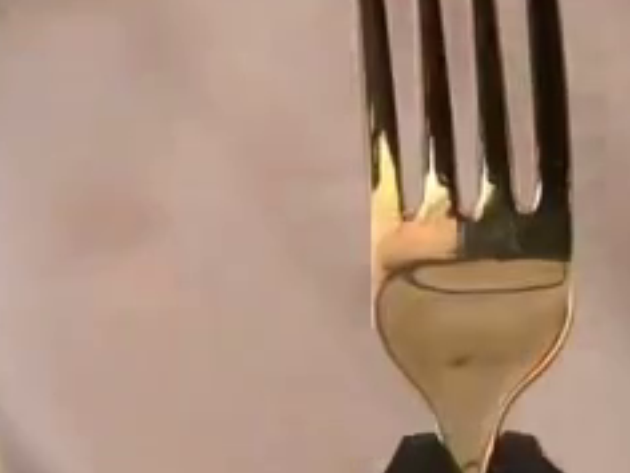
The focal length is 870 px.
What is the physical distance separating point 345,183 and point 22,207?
0.132 meters

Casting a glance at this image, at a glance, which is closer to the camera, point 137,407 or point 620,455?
point 620,455

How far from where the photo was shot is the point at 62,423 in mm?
275

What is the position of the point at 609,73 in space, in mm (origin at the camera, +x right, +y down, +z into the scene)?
(63, -35, 184)

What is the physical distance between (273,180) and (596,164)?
0.090 m

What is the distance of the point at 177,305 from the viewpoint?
252 millimetres

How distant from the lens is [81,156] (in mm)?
288

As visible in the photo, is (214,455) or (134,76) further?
(134,76)

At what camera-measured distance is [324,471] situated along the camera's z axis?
21.3cm

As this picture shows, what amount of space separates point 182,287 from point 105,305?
3.3cm

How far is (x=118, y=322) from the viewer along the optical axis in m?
0.266

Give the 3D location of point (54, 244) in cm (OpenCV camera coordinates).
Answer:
(-8.3, 0.3, 29.0)

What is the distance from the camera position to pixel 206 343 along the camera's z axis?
24.3 cm

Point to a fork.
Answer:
(473, 313)

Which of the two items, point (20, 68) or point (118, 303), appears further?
point (20, 68)

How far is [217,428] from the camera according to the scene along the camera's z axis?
0.236 meters

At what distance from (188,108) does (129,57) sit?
0.108 feet

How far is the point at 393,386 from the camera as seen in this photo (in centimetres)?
20.4
